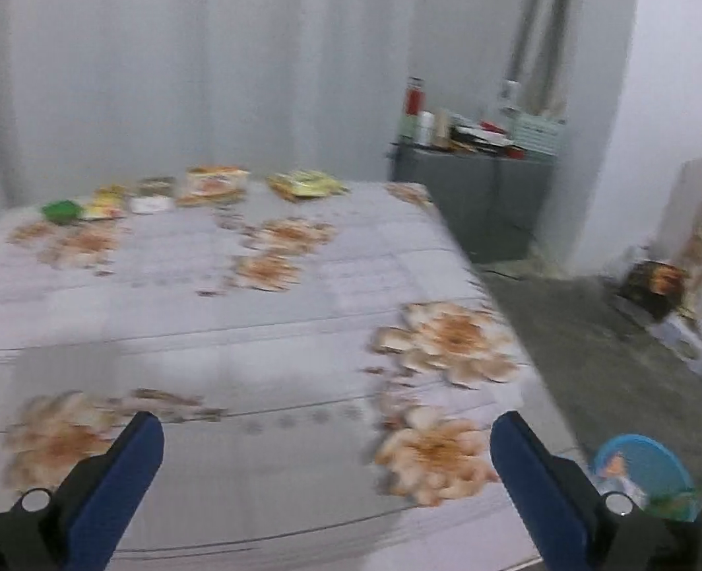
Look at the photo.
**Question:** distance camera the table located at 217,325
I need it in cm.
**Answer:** 34.7 cm from the camera.

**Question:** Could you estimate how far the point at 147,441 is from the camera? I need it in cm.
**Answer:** 9.1 cm or so.

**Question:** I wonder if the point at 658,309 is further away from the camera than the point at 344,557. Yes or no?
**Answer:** Yes.

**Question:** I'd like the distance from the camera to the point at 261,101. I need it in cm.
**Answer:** Roughly 105.3 cm from the viewpoint.

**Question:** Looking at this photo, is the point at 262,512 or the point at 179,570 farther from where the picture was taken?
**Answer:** Probably the point at 262,512.

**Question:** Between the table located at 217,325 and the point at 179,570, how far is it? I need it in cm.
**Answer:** About 21.8 cm, straight-line.

